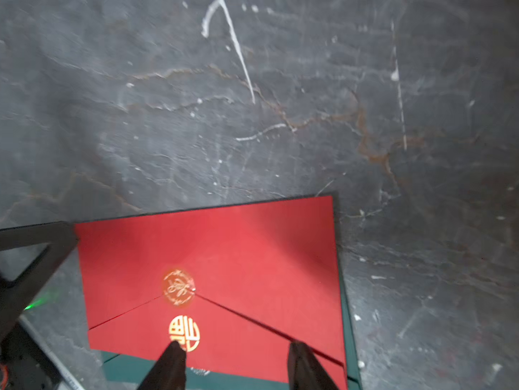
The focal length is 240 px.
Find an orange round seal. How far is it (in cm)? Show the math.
Position in the image: (177, 282)
Endpoints: (166, 274), (191, 299)
Apparent size = sqrt((191 - 166)^2 + (299 - 274)^2) = 35 px
Physical size ≈ 2.6 cm
Distance = focal length * physical size / apparent size = 240 * 2.6 / 35 = 17.8 cm
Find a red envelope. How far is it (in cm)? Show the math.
Position in the image: (222, 279)
Endpoints: (203, 209), (217, 371)
Apparent size = sqrt((217 - 203)^2 + (371 - 209)^2) = 163 px
Physical size ≈ 11.2 cm
Distance = focal length * physical size / apparent size = 240 * 11.2 / 163 = 16.5 cm
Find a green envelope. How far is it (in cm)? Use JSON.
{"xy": [125, 368], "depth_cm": 21.1}
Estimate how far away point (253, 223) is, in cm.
15.5
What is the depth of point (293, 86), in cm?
13.9
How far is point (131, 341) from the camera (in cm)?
20.4
